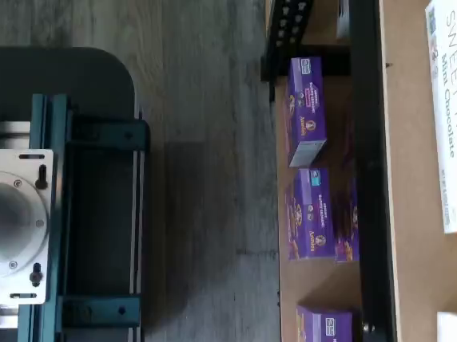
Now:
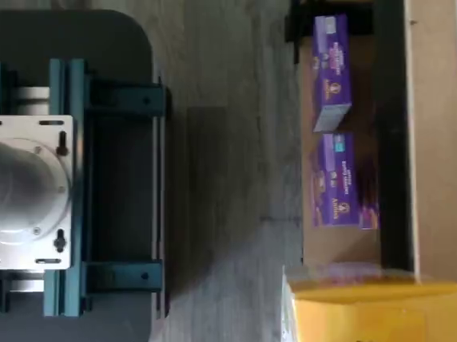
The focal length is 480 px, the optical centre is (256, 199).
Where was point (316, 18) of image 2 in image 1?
[292, 60]
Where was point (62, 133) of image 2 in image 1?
[42, 167]
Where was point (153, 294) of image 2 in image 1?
[130, 329]
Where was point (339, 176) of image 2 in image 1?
[316, 209]
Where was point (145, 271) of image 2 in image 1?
[122, 306]
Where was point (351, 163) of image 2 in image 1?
[326, 197]
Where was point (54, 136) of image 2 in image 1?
[34, 170]
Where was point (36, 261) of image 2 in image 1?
[11, 296]
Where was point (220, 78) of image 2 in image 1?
[197, 114]
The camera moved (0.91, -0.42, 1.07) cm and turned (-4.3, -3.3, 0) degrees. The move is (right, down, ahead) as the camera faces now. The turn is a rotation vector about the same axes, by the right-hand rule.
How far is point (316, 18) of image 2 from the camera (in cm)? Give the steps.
Same point in image 1: (292, 60)
Lens distortion: small
With the camera's turn undone = (292, 60) rotated by (4.3, 3.3, 0) degrees = (321, 19)
Disparity in x = 321 - 316 = 5 px, too small to triangulate
Estimated depth ≈ 73.9 cm
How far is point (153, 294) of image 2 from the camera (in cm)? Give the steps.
Same point in image 1: (130, 329)
Lens distortion: small
With the camera's turn undone = (130, 329) rotated by (4.3, 3.3, 0) degrees = (161, 290)
Disparity in x = 161 - 153 = 8 px, too small to triangulate
Estimated depth ≈ 65.2 cm
